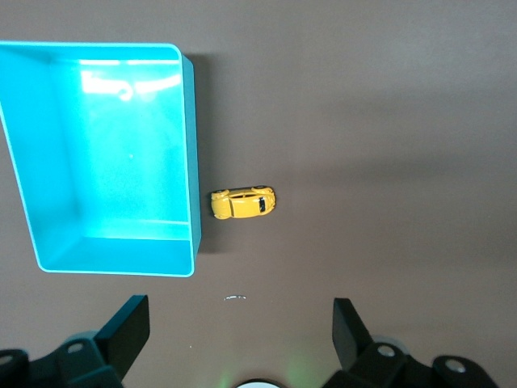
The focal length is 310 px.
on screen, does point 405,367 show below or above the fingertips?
Below

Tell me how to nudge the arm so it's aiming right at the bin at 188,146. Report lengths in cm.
Left 8.8 cm, then up 10.8 cm

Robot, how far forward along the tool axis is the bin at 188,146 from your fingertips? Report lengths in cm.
27.0 cm

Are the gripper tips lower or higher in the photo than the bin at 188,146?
Lower

